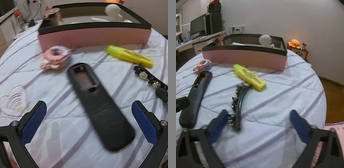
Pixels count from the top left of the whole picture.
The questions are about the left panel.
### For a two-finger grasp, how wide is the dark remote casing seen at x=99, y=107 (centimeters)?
Probably around 3.9 centimeters.

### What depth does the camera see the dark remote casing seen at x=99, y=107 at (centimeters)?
12.6 centimeters, roughly.

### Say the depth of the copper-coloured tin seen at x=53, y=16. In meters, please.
About 0.222 meters from the camera.

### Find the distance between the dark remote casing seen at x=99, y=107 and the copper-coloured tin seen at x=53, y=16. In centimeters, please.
Estimated: 23.1 centimeters.

